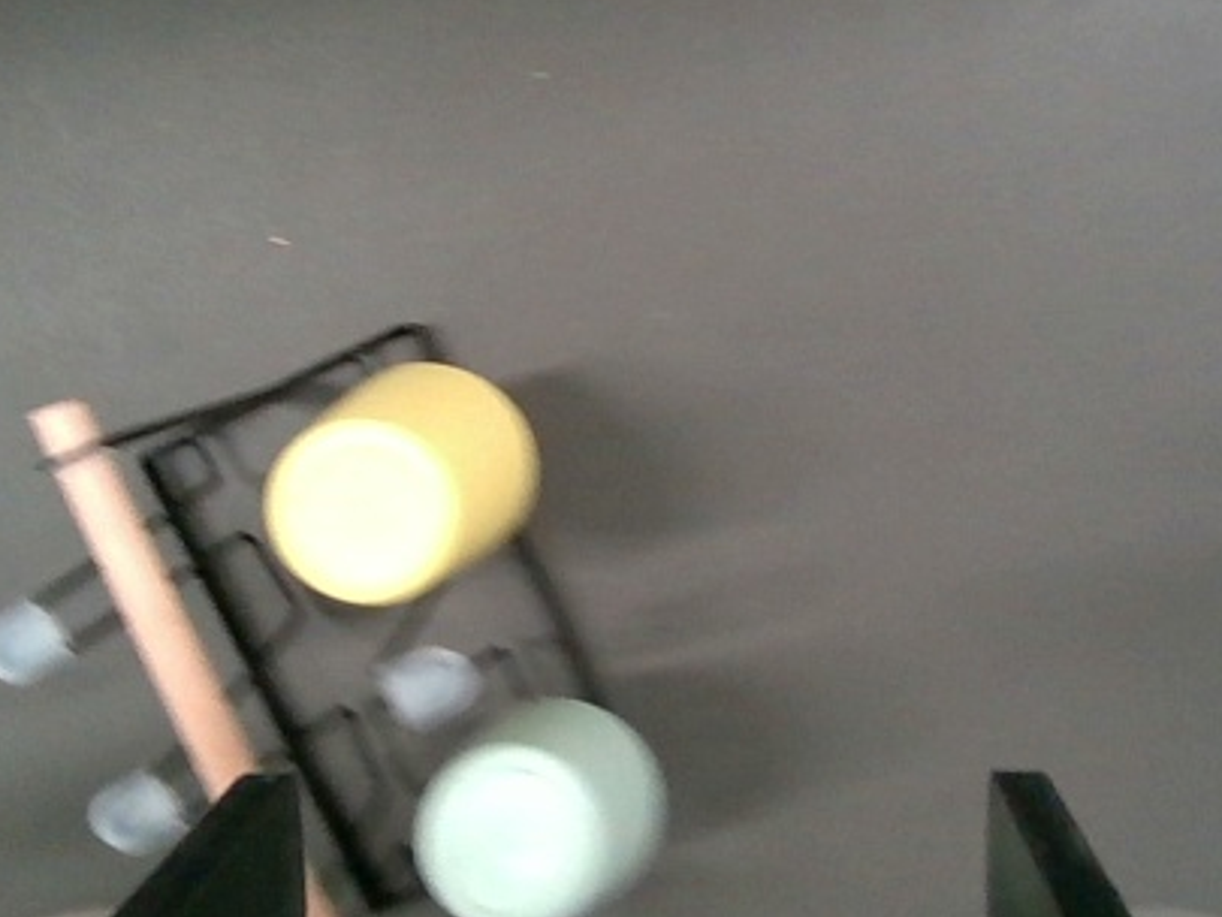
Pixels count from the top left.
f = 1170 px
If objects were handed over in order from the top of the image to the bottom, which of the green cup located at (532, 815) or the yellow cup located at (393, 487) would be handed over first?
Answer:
The yellow cup
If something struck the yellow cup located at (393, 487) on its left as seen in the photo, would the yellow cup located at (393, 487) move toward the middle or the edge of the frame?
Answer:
The middle
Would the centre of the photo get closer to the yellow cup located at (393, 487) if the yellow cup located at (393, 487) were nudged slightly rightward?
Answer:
Yes
